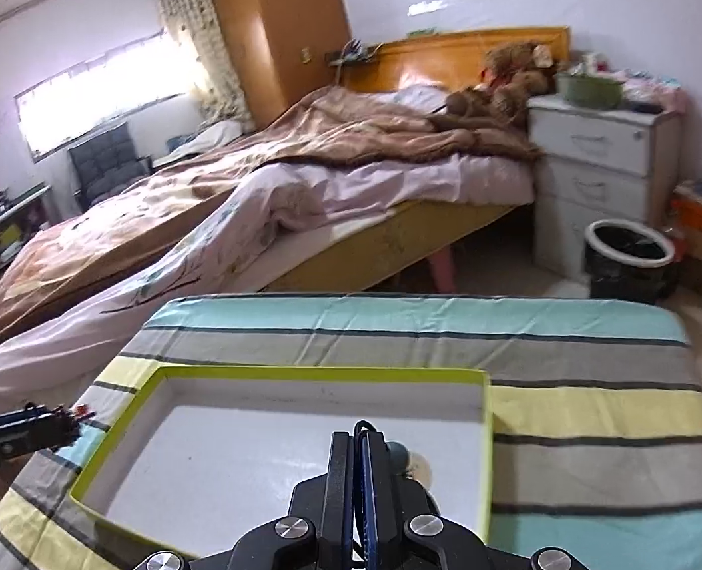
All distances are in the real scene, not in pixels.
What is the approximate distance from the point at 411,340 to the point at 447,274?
0.991 m

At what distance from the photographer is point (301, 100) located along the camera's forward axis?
2.158 metres

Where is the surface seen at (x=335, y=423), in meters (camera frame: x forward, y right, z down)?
(0.281, -0.011, 0.098)

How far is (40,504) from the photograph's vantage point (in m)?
0.242

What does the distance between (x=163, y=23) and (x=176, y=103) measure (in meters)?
0.646

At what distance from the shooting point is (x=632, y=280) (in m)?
0.806

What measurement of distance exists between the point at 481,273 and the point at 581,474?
1.203 meters

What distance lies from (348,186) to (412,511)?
36.93 inches

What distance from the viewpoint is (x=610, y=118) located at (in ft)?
2.841

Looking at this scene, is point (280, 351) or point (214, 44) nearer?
point (280, 351)

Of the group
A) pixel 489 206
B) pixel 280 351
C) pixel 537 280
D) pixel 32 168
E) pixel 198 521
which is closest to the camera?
pixel 198 521

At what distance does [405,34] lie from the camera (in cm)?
195.1

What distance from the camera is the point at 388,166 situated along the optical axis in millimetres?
1030

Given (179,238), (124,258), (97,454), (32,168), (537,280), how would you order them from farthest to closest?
(32,168) > (537,280) > (179,238) > (124,258) > (97,454)

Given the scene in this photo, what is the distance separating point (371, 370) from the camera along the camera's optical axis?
278 mm

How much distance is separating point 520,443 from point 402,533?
198mm

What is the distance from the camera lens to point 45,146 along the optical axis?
2177mm

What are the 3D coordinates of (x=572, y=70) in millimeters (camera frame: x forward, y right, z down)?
(1062, 704, -724)

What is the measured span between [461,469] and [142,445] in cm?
25.6

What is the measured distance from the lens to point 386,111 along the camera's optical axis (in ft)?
5.164

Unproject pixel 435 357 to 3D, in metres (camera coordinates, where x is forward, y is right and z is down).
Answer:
(0.321, 0.068, 0.057)

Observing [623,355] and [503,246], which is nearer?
[623,355]

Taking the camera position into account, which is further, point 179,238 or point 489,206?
point 489,206
